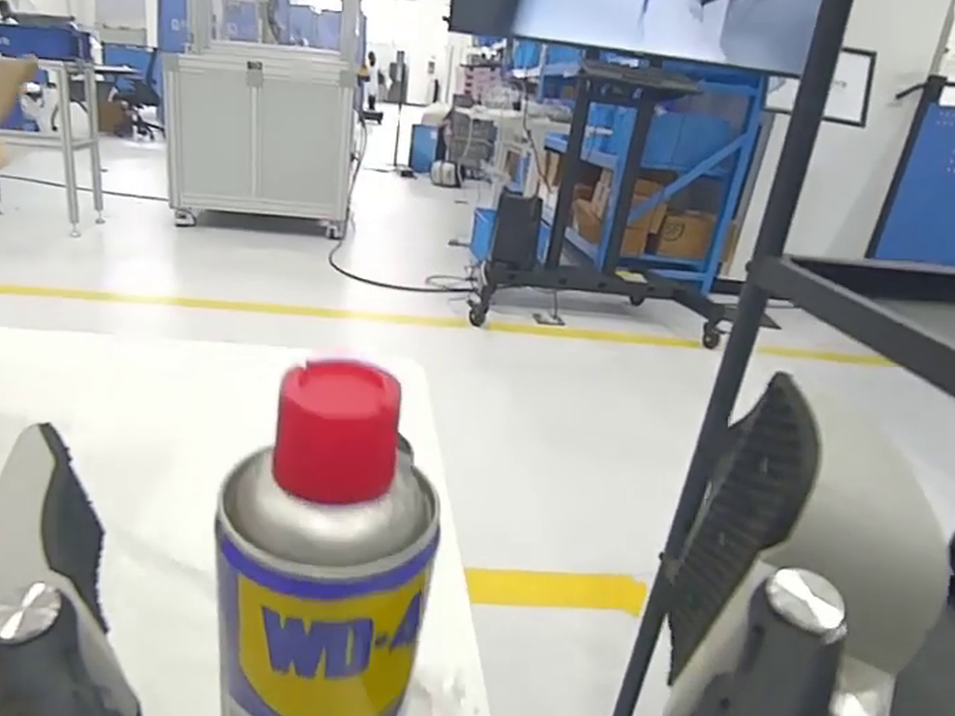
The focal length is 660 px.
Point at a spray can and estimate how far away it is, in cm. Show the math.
Location: (324, 518)
Edges: (217, 561), (424, 600)
Size in the image = √((424 − 217)² + (600 − 561)²) = 211 px
Actual size ≈ 5.5 cm
Depth = focal length × actual size / size in the image = 660 × 5.5 / 211 = 17.2 cm
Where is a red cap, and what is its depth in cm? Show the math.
Location: (337, 408)
Edges: (331, 502), (341, 360)
Size in the image = √((341 − 331)² + (502 − 360)²) = 142 px
Actual size ≈ 3.7 cm
Depth = focal length × actual size / size in the image = 660 × 3.7 / 142 = 17.2 cm
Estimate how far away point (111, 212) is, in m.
3.650
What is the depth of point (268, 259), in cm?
315.2
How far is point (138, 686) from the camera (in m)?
0.298
